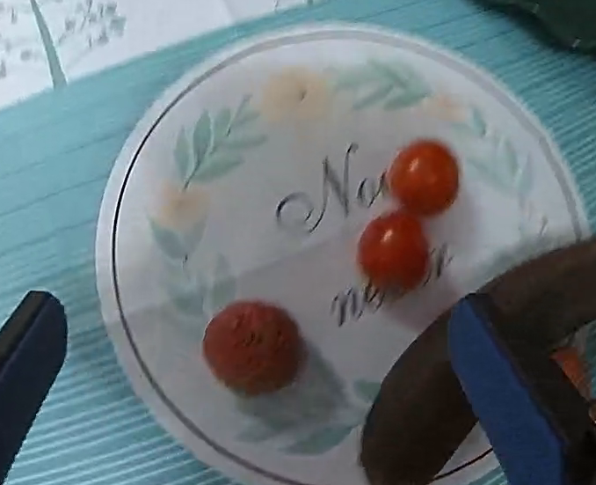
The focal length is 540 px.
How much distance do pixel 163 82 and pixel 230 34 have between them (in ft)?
0.129

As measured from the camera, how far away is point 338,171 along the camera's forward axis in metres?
0.212

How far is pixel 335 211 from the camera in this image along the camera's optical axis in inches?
8.14

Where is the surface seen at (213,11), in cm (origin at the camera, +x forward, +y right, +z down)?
(23.5, -3.9, -10.8)

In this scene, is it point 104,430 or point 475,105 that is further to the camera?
point 475,105

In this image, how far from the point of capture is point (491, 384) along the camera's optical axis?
0.323 ft

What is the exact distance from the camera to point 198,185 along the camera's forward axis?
20.5 centimetres

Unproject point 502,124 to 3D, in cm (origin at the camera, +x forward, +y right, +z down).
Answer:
(22.7, 9.2, -5.0)

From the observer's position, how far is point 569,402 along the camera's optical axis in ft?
0.264

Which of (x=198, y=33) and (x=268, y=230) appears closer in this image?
(x=268, y=230)

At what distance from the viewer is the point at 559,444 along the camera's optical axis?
0.073 metres

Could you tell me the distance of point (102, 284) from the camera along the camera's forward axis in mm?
189

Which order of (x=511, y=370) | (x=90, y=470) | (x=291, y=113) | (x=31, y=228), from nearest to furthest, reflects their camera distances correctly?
(x=511, y=370) < (x=90, y=470) < (x=31, y=228) < (x=291, y=113)

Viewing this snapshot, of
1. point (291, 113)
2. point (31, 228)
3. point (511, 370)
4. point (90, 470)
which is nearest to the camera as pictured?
point (511, 370)

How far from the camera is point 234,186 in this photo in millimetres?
207

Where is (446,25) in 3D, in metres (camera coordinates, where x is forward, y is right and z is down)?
(0.244, 0.075, -0.103)

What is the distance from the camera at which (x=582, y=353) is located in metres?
0.194

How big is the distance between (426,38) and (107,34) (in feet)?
0.499

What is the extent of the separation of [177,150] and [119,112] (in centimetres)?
3.2

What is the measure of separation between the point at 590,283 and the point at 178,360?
14.7 centimetres

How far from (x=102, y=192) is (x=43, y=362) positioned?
0.115 metres

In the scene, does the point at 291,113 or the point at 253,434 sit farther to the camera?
the point at 291,113

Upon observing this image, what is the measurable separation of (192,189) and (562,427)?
16.1 centimetres
